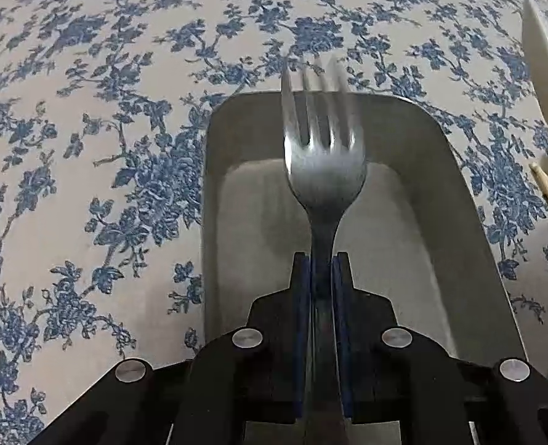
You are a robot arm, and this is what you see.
**Question:** Need depth of the point at [70, 349] from the camera. [centimeters]
**Answer:** 16.5 centimeters

**Question:** Range to the point at [44, 114]? [centimeters]
**Answer:** 23.9 centimeters

**Question:** Check whether the distance from the camera to the point at [203, 279] is below 20 centimeters.
**Answer:** yes

**Question:** Looking at this photo, what's the depth of the point at [138, 299]? [centimeters]
**Answer:** 18.2 centimeters

**Question:** the depth at the point at [56, 352]? [centimeters]
**Answer:** 16.2 centimeters

**Question:** What distance separates the point at [124, 280] from the camera? [centimeters]
**Answer:** 18.5 centimeters

